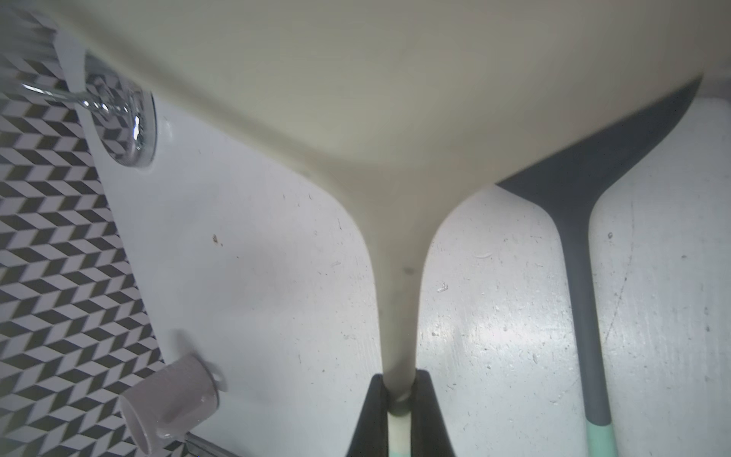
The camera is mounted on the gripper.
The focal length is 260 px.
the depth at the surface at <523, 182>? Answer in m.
The camera's distance to the surface at <523, 182> comes out to 0.138 metres.

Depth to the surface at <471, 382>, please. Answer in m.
The estimated depth of the surface at <471, 382> from the camera is 0.181 metres.

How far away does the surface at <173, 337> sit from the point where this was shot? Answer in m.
The surface at <173, 337> has a depth from the camera of 0.434 metres.

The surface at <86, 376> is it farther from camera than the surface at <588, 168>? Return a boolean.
true

